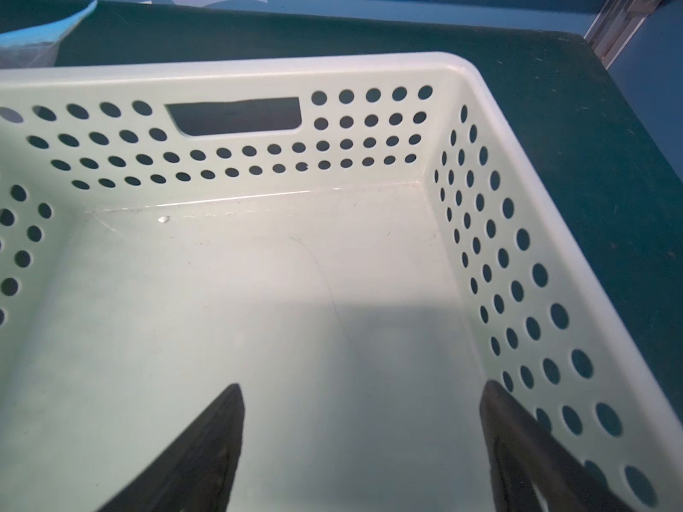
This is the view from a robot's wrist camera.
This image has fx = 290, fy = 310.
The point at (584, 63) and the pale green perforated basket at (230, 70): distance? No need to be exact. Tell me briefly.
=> That's roughly 36 centimetres.
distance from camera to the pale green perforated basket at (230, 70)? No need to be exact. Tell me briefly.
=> Around 14 centimetres.
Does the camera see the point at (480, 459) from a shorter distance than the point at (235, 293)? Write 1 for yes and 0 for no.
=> 1
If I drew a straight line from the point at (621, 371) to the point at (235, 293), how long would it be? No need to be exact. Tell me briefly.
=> Approximately 17 centimetres.
